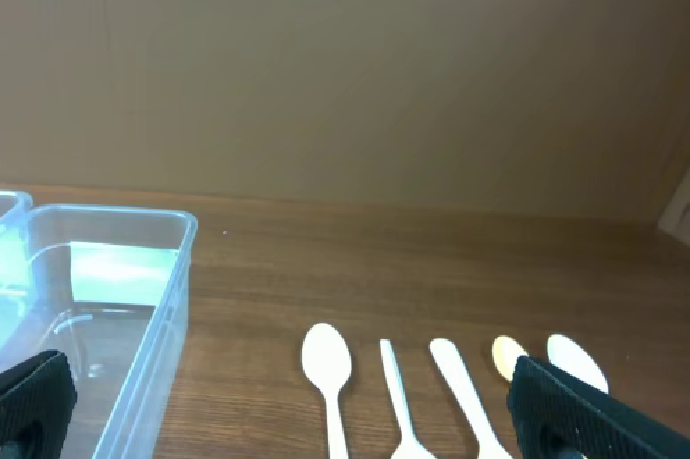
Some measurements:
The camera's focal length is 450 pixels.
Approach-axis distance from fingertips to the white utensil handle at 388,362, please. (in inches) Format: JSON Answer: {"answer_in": 8.1}
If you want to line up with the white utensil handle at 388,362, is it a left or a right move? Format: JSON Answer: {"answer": "right"}
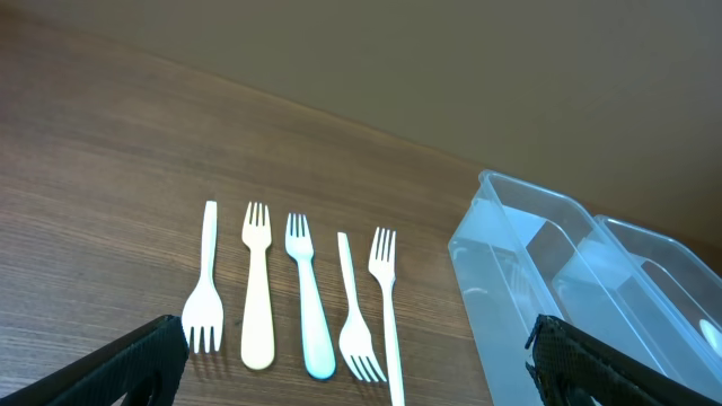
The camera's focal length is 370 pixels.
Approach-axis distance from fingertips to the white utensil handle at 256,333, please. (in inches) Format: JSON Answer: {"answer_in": 4.7}
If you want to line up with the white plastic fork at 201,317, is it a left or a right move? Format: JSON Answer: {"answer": "left"}
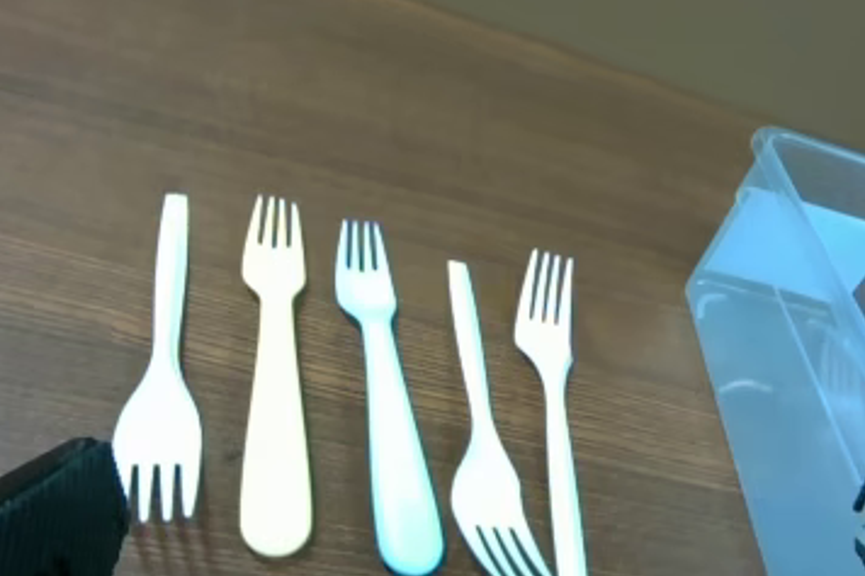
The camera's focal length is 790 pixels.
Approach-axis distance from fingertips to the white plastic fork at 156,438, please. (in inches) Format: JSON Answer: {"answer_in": 4.8}
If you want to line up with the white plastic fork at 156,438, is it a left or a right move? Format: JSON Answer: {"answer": "left"}
